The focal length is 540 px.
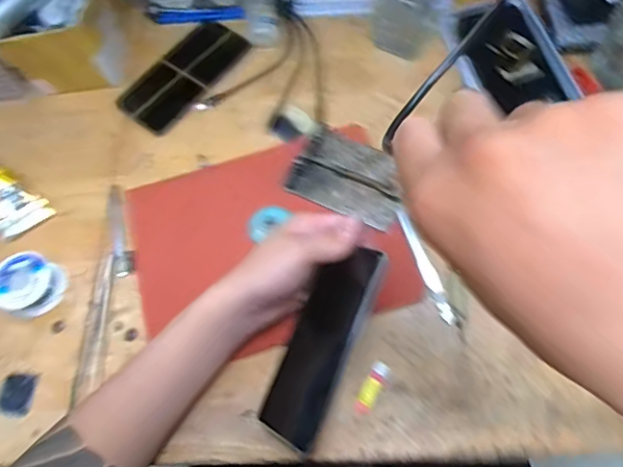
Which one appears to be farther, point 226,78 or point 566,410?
point 226,78

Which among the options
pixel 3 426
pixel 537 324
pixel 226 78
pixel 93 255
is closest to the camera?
pixel 537 324

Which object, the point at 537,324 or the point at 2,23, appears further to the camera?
the point at 2,23

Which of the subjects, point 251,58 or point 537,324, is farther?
point 251,58

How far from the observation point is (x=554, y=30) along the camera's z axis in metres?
0.57

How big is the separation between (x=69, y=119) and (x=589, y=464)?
3.502ft

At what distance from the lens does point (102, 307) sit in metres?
0.53

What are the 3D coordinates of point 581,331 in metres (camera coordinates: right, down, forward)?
(0.082, 0.030, 0.159)

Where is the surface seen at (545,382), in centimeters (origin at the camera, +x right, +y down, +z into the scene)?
(19.6, 12.5, 43.8)

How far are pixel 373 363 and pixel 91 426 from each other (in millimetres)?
226

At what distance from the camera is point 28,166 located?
2.085 feet

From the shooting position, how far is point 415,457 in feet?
1.42

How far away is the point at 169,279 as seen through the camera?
625 mm

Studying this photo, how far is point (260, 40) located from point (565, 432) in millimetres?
511

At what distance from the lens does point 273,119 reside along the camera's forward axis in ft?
1.93

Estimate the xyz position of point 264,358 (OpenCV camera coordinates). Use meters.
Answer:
(-0.041, 0.111, 0.483)

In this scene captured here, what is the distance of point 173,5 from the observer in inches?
26.58

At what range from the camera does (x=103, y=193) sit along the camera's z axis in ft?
1.93

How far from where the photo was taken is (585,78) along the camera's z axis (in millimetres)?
550

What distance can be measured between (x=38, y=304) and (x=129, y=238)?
101 millimetres

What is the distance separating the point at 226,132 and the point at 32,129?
9.62 inches

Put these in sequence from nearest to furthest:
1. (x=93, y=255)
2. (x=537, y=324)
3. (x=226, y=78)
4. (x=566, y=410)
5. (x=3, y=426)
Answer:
(x=537, y=324) → (x=566, y=410) → (x=3, y=426) → (x=93, y=255) → (x=226, y=78)
